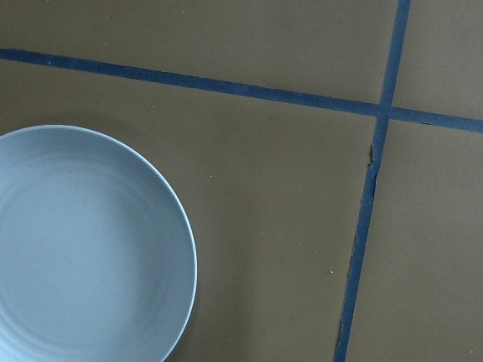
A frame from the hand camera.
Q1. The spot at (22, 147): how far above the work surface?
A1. 2.2 cm

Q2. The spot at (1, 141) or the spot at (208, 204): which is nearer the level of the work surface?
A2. The spot at (208, 204)

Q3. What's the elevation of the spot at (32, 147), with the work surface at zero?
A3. 2.0 cm

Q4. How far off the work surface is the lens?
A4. 33.0 cm

